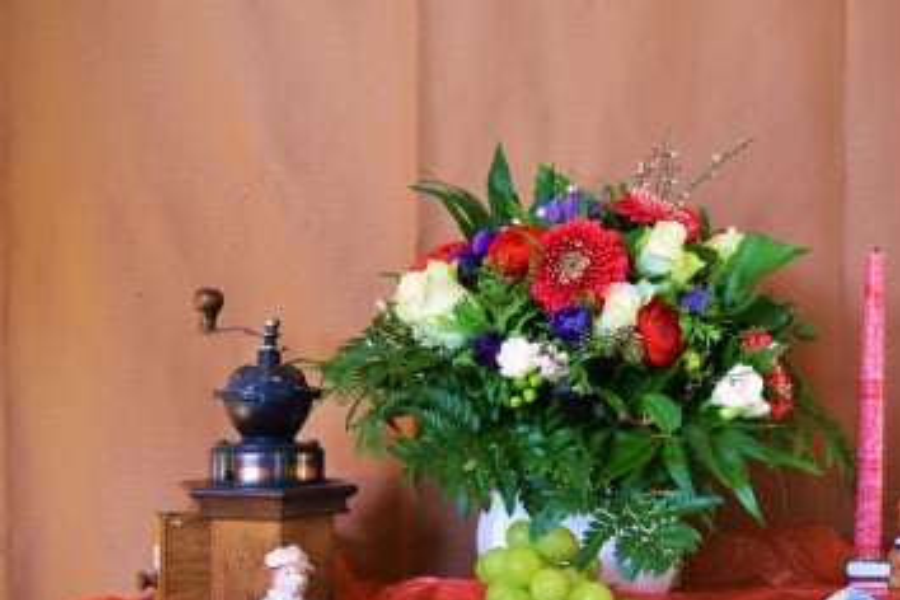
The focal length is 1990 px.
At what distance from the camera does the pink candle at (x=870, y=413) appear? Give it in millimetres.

It's 1621 millimetres away.

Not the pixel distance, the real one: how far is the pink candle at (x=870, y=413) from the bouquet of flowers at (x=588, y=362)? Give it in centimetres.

I'd say 26.7 centimetres.

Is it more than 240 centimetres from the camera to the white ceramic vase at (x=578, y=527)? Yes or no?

no

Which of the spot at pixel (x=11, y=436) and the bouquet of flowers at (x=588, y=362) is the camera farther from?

The spot at pixel (x=11, y=436) is the more distant one.

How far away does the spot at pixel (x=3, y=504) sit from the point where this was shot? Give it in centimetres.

Roughly 178.8 centimetres from the viewpoint.

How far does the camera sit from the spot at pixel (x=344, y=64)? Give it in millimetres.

About 1814 millimetres from the camera.

